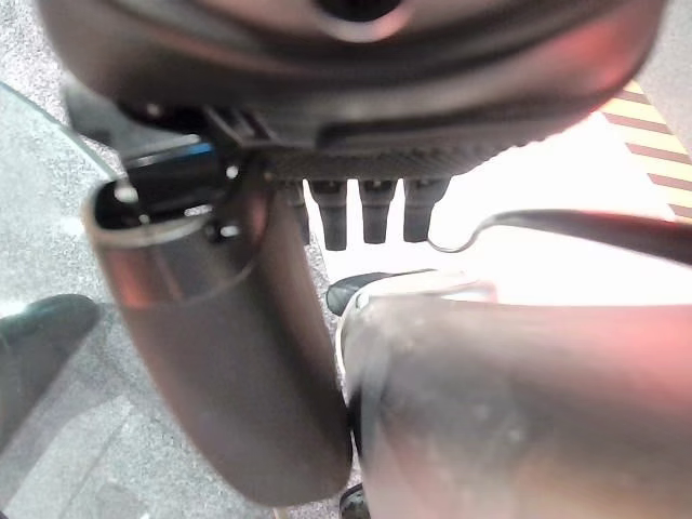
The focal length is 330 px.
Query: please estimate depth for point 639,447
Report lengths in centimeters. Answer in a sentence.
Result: In this image, the depth of point 639,447 is roughly 5.6 centimeters.
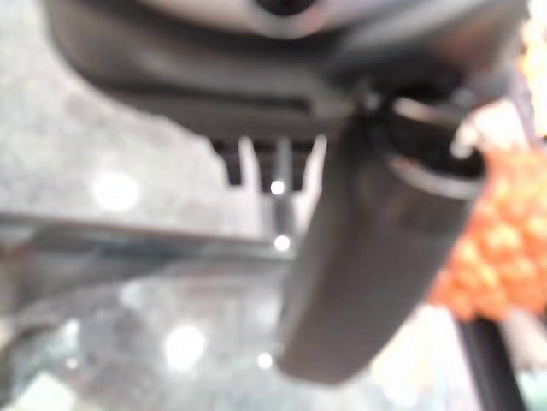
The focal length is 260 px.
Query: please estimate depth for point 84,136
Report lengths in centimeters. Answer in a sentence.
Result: In this image, the depth of point 84,136 is roughly 47.7 centimeters.
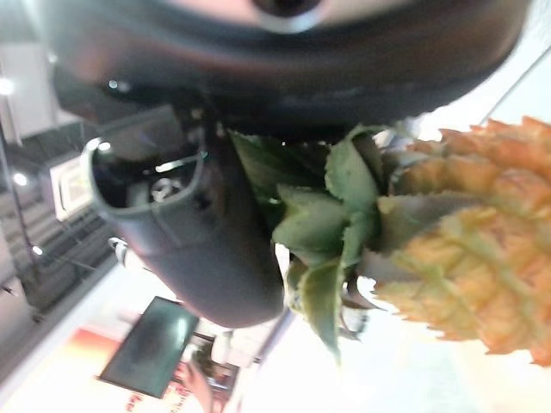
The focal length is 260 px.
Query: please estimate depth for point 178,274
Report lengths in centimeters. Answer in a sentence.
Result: In this image, the depth of point 178,274 is roughly 6.5 centimeters.
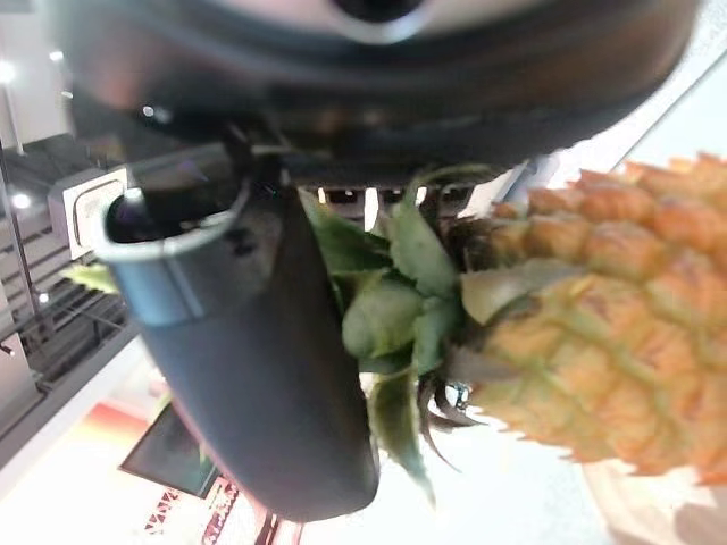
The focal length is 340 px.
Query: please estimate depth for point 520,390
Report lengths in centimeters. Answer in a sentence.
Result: In this image, the depth of point 520,390 is roughly 8.5 centimeters.
